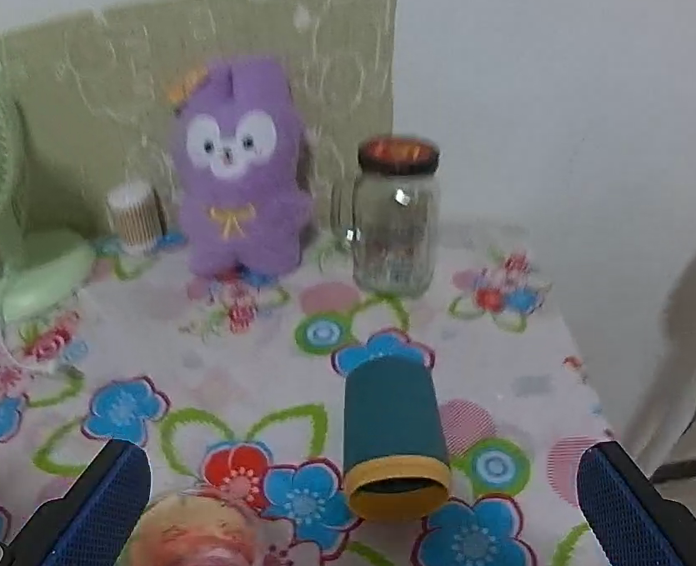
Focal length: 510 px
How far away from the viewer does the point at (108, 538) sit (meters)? 0.085m
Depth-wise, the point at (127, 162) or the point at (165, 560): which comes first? The point at (165, 560)
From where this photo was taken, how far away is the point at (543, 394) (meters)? 0.390m
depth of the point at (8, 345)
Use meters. 0.447m
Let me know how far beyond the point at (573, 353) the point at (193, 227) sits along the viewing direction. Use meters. 0.079m
